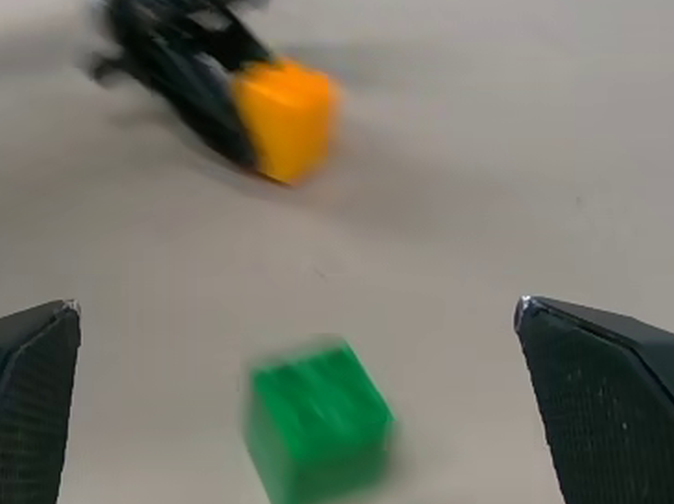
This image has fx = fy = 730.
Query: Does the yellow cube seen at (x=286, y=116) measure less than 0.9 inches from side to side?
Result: no
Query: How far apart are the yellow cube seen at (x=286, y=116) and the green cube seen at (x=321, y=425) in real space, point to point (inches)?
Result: 6.0 inches
